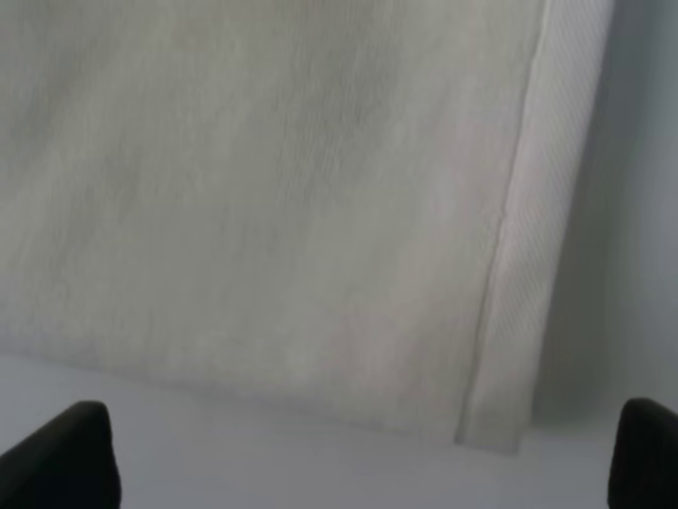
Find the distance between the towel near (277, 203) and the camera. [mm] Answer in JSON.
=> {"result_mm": 206}
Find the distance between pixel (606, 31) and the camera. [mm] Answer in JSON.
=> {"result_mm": 185}
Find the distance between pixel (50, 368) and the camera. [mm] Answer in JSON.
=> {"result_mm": 222}
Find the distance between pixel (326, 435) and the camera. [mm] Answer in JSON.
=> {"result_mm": 217}
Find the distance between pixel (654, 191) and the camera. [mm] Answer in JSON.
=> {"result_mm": 198}
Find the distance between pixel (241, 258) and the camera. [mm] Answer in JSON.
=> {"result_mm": 210}
